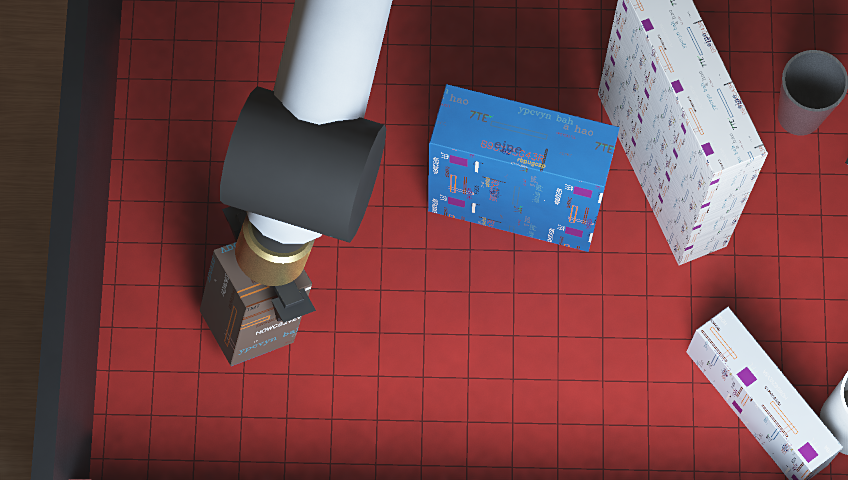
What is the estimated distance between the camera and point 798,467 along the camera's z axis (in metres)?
2.110

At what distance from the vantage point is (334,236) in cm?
192.2

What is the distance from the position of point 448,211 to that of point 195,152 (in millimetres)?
273

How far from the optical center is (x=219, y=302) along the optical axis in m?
2.134

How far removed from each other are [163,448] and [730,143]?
64.5 centimetres

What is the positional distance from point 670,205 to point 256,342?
43.3 centimetres

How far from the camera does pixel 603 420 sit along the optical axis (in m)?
2.183

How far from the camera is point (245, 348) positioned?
214.9 cm

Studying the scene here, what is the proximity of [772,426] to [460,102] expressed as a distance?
0.434 meters

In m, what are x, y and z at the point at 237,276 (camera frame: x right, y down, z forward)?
(-0.179, 0.035, 2.091)

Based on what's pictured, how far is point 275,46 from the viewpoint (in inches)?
90.83

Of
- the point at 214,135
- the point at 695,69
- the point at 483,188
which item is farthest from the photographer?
the point at 214,135

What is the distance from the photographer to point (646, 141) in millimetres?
2164

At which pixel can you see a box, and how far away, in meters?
[762,397], 2.103 meters

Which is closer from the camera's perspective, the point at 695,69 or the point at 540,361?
the point at 695,69

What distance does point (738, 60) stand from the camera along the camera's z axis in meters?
2.304

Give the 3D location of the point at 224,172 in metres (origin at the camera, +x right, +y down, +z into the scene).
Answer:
(-0.174, -0.059, 1.897)

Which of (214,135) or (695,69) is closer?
(695,69)
